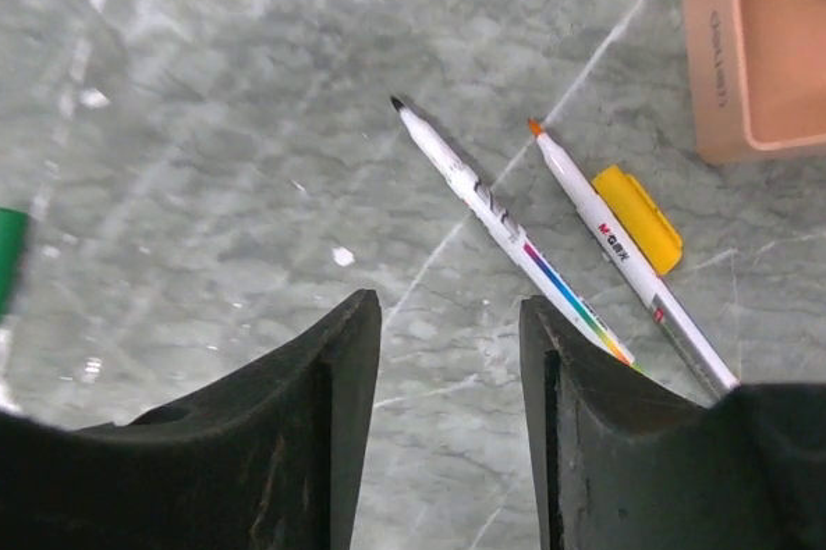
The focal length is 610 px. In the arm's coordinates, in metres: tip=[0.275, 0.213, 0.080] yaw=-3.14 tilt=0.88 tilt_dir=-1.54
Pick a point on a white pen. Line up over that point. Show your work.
White pen: pixel (464, 183)
Going straight down, the gripper lands at: (464, 285)
Error right in the picture ≈ 0.000 m
Error up in the picture ≈ 0.037 m
Picture right, in the arm's axes = (cos(yaw), sin(yaw)) = (cos(-3.14), sin(-3.14)) = (-1.000, -0.002)
Picture up, in the arm's axes = (-sin(yaw), cos(yaw)) = (0.002, -1.000)
Move = error right × picture right + error up × picture up = 0.000 × (-1.000, -0.002) + 0.037 × (0.002, -1.000) = (0.000, -0.037) m
New position = tip + move = (0.275, 0.213) + (0.000, -0.037) = (0.275, 0.176) m
Distance to move = √(0.000² + (-0.037)²) = 0.037 m
Lined up before moving (within 0.02 m)? 0.037 ≥ 0.02, so no
